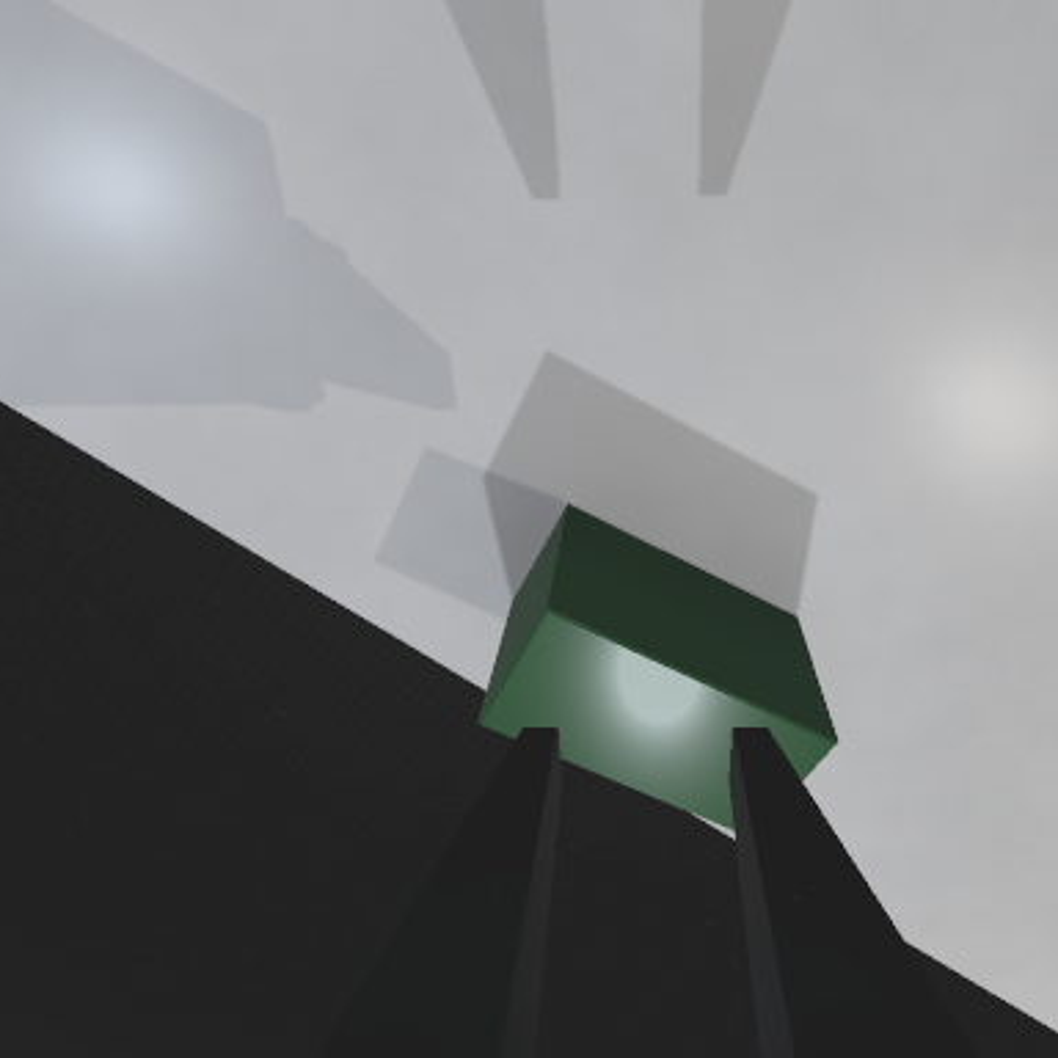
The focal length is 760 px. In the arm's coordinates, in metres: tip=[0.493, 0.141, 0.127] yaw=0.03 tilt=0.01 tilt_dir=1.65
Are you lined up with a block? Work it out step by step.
Block: pixel (651, 668)
Going straight down, the gripper lands at: (643, 499)
Error right in the image ≈ 0.001 m
Error up in the image ≈ -0.018 m
Image right, in the arm's axes = (cos(yaw), sin(yaw)) = (cos(0.03), sin(0.03)) = (1.000, 0.030)
Image up, in the arm's axes = (-sin(yaw), cos(yaw)) = (-0.030, 1.000)
Move = error right × image right + error up × image up = 0.001 × (1.000, 0.030) + (-0.018) × (-0.030, 1.000) = (0.002, -0.018) m
New position = tip + move = (0.493, 0.141) + (0.002, -0.018) = (0.495, 0.123) m
Distance to move = √(0.002² + (-0.018)²) = 0.018 m
Lined up (within 0.02 m)? 0.018 < 0.02, so yes
